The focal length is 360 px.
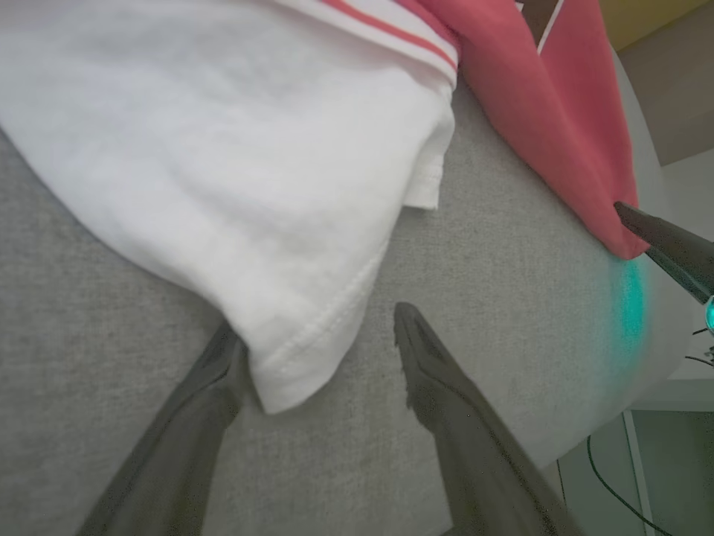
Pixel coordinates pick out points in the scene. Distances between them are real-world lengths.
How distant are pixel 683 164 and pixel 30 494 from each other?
1.192 meters

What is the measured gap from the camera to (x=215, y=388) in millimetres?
72

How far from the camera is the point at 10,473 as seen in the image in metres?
0.062

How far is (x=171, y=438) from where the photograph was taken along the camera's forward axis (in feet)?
0.198

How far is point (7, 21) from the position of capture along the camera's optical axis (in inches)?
2.68

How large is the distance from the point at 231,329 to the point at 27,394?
0.043 metres

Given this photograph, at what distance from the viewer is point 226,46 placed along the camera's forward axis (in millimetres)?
89

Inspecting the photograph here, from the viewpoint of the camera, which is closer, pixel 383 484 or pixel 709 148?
pixel 383 484

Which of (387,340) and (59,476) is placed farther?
(387,340)

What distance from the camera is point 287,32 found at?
0.098 m

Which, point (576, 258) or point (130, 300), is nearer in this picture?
point (130, 300)

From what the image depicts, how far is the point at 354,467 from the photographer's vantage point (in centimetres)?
11.7

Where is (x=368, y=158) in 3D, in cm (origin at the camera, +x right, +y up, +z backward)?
(0.3, 3.1, -10.6)

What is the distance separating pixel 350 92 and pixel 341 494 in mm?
125

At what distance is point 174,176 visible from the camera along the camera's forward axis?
0.264 ft

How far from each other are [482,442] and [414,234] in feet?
0.298

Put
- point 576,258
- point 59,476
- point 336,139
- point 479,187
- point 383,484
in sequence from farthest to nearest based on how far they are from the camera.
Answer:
1. point 576,258
2. point 479,187
3. point 383,484
4. point 336,139
5. point 59,476

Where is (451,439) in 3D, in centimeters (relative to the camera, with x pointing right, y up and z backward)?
(1.8, -3.2, -6.8)

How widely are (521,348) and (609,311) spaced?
0.442 feet

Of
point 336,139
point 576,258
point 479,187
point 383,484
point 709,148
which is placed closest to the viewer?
point 336,139

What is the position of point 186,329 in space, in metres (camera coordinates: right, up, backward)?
(-0.043, -0.015, -0.087)

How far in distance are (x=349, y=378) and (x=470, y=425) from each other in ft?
0.182

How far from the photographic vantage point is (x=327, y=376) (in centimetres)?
9.8
